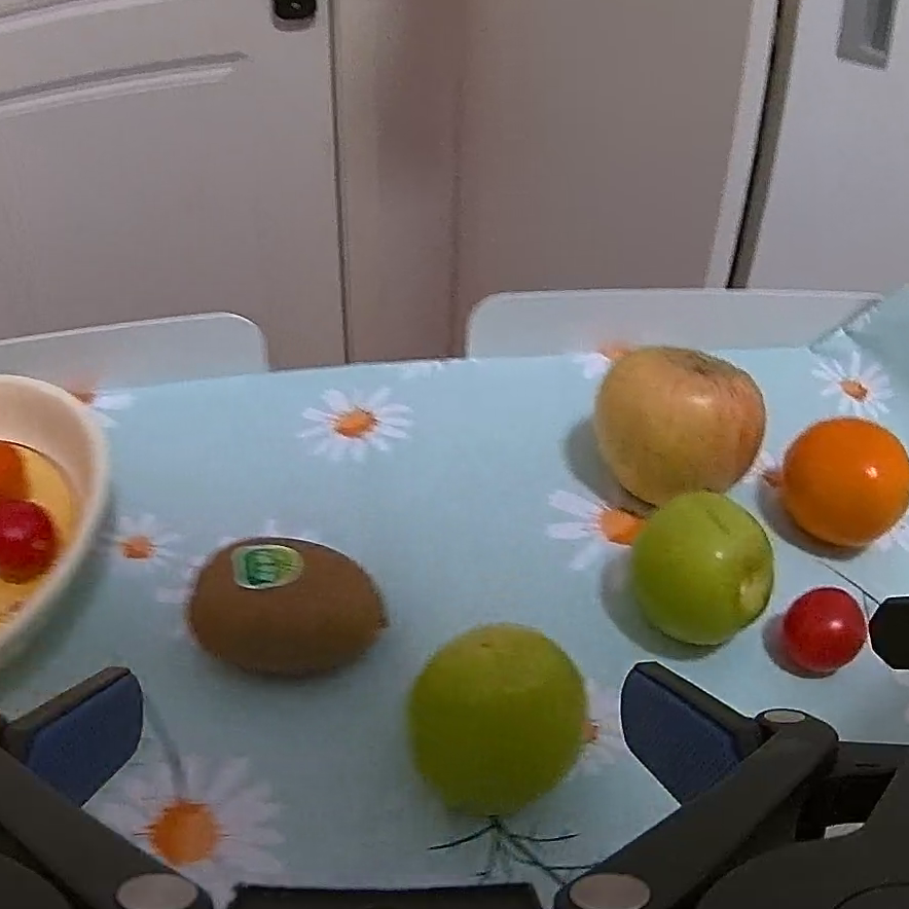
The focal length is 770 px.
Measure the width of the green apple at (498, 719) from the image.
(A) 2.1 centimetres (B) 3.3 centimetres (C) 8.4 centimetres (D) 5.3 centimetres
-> D
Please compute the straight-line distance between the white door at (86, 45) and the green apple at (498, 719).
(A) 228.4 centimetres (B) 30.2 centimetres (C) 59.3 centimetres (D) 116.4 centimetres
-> D
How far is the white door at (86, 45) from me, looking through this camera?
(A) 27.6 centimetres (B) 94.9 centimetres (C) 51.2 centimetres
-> B
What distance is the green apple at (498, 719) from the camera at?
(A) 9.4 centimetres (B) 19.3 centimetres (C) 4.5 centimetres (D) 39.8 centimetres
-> B
